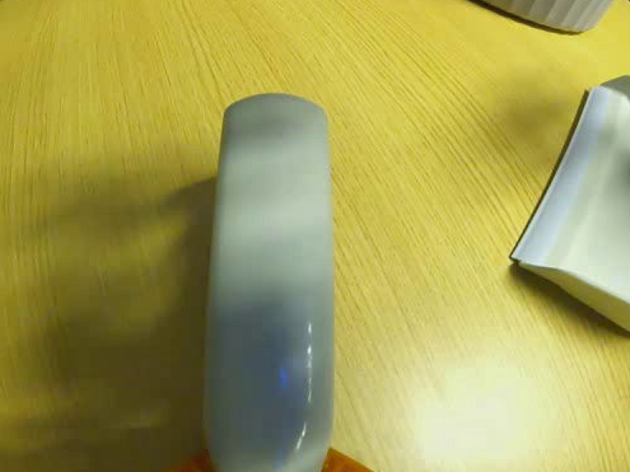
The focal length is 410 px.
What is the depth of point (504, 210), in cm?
15.5
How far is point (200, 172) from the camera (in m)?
0.17
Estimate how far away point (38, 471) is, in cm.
13.3
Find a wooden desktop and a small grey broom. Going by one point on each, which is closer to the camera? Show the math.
Wooden desktop: at (21, 281), depth: about 15.9 cm
Small grey broom: at (270, 307), depth: about 10.0 cm
Depths: 10.0 < 15.9
Closer to the camera: small grey broom
